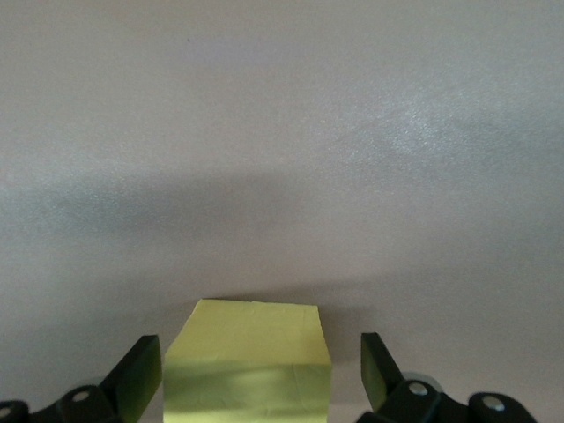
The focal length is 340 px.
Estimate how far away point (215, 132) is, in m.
0.176
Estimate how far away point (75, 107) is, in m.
0.174
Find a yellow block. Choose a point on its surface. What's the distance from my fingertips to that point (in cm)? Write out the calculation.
Where the fingertips would meet: pixel (261, 337), depth ≈ 16.4 cm
Yellow block: pixel (245, 361), depth ≈ 12.9 cm
Ahead = object depth - fingertip depth = 12.9 - 16.4 = -3.5 cm
Right of the fingertips ≈ -0.4 cm
Down from the fingertips ≈ -0.3 cm
Straight-line distance = √(ahead² + right² + down²) = √((-3.5)² + (-0.4)² + (-0.3)²) = 3.5 cm
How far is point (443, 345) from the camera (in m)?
0.191
